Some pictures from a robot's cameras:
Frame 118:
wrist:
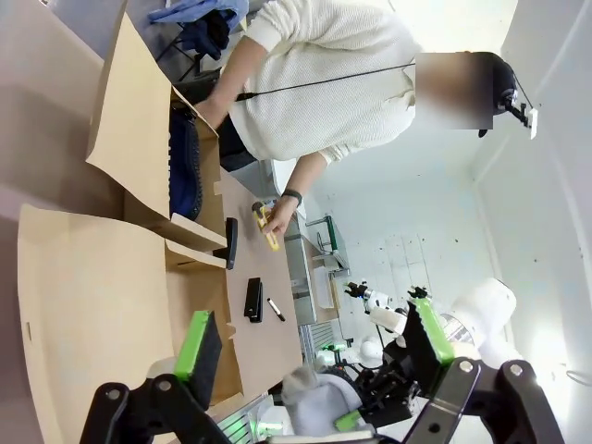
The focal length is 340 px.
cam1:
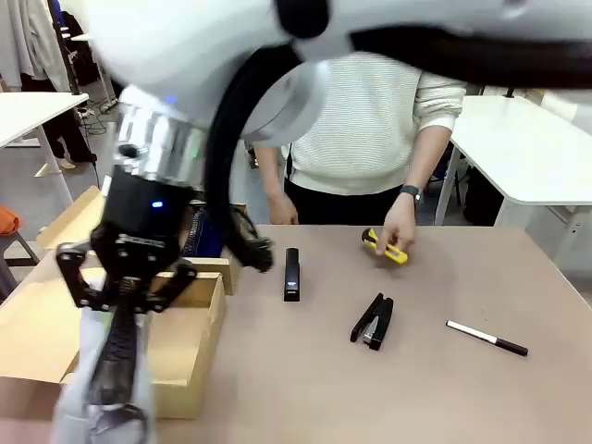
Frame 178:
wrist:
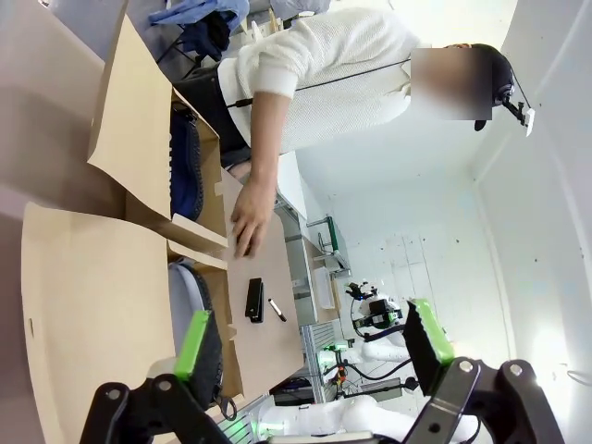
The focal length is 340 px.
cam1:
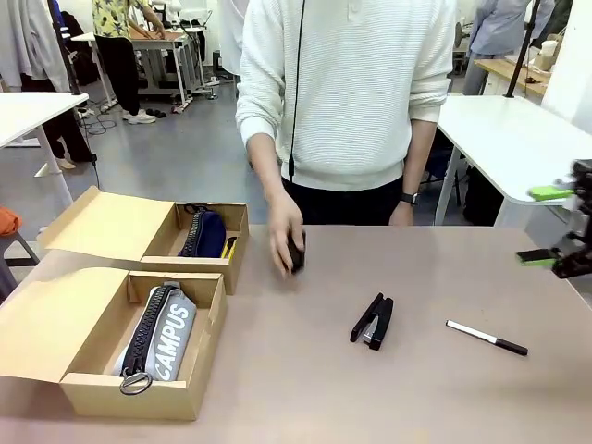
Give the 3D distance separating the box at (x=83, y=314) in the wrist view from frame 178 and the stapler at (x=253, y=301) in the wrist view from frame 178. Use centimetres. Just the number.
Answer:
59.7
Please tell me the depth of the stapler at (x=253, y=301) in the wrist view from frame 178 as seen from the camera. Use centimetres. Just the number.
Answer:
83.9
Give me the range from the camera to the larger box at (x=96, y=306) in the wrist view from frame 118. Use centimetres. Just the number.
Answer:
27.4
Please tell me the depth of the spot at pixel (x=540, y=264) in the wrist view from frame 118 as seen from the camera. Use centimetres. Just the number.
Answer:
247.4
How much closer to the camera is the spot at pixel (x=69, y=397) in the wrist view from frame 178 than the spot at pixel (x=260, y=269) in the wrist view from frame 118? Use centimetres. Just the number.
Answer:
78.7
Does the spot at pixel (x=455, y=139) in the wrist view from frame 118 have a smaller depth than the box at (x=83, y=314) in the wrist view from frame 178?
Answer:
no
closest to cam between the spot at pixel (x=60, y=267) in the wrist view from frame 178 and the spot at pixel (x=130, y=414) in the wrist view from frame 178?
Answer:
spot at pixel (x=130, y=414) in the wrist view from frame 178
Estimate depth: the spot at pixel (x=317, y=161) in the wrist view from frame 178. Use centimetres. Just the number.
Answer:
349.7
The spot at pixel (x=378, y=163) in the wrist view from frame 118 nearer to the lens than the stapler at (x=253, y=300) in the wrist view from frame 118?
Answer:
no
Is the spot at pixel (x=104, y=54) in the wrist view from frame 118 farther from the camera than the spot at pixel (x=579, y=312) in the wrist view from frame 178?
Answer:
no
